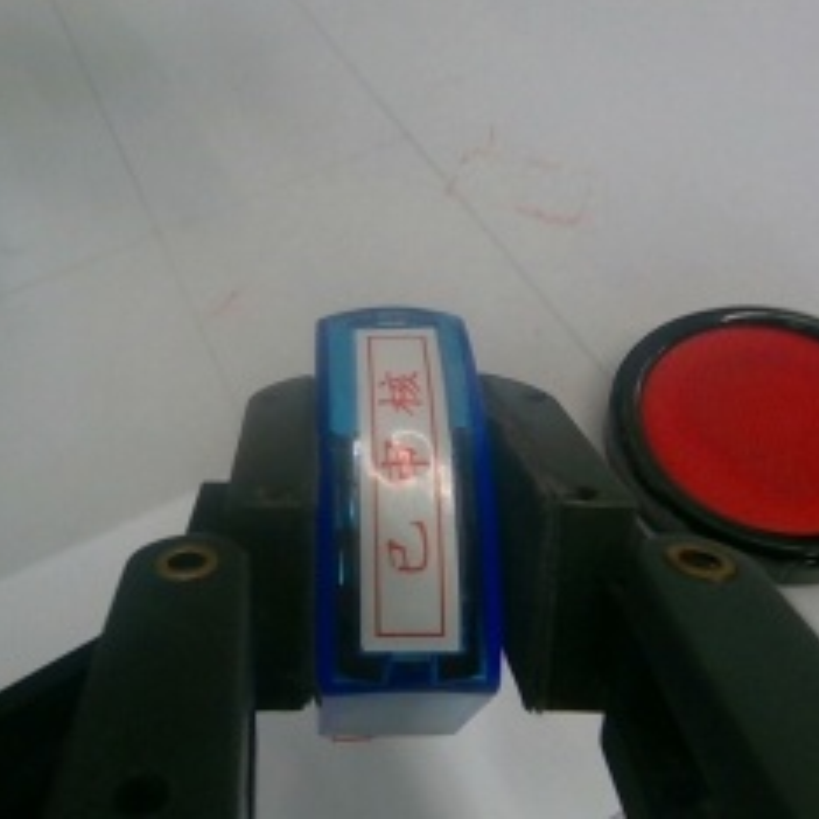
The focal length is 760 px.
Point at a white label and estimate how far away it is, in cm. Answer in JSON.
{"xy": [407, 491], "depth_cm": 8.6}
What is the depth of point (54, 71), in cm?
31.4
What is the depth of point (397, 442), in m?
0.089
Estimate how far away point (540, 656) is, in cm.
7.7
